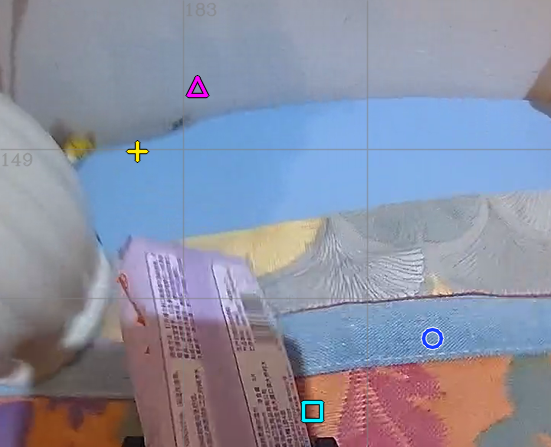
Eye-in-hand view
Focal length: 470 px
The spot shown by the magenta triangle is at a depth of 224 mm.
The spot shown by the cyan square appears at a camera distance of 132 mm.
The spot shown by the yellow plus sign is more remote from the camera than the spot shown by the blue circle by 92 mm.
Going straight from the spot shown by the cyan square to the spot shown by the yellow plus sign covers 160 mm.
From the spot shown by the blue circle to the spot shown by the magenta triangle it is 158 mm.
